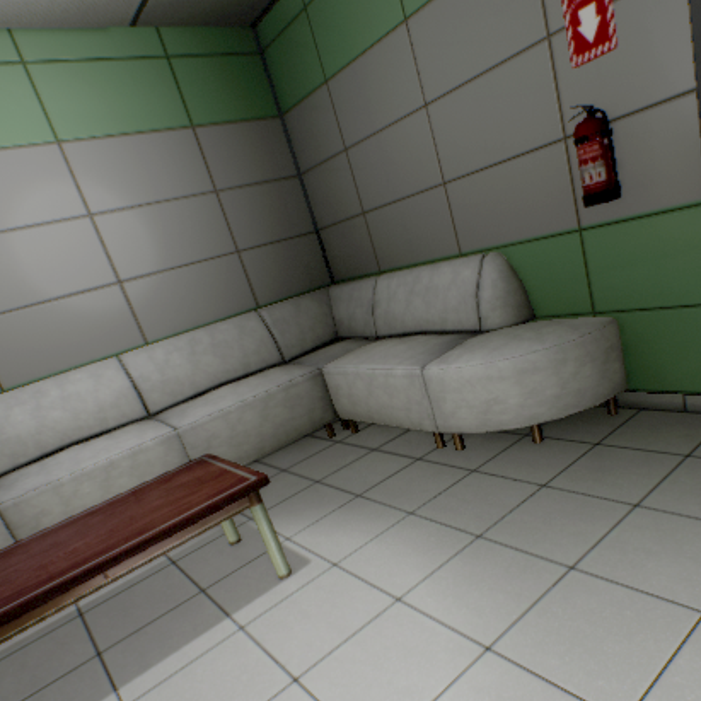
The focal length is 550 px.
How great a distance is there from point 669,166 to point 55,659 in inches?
149

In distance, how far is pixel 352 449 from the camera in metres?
4.05

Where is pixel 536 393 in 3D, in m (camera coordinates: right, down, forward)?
(1.07, 0.25, 3.01)

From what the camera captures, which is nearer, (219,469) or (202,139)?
(219,469)

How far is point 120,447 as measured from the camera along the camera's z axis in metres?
3.64

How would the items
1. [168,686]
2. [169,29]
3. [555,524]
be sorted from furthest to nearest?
[169,29] → [555,524] → [168,686]

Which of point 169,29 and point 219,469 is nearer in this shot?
point 219,469

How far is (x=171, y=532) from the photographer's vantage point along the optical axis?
2.26 metres

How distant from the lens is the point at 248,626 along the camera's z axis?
2279 mm

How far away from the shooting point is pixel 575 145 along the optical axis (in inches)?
114

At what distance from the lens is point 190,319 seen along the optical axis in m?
4.77

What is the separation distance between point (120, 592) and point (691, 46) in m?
3.89

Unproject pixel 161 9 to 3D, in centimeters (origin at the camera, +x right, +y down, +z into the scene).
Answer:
(-131, -238, 446)

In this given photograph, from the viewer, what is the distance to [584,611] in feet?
5.62

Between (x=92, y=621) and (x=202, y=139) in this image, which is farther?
(x=202, y=139)

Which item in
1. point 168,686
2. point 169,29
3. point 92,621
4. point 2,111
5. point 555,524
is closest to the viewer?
point 168,686

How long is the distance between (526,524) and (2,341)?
370 centimetres

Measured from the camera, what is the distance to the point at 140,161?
4.63 m

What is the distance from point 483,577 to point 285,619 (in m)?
0.86

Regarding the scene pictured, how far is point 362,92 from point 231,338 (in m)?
2.13

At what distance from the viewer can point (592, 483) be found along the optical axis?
2.50 metres

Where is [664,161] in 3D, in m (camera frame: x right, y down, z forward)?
(1.57, -0.93, 2.72)

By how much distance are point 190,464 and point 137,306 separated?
195 centimetres
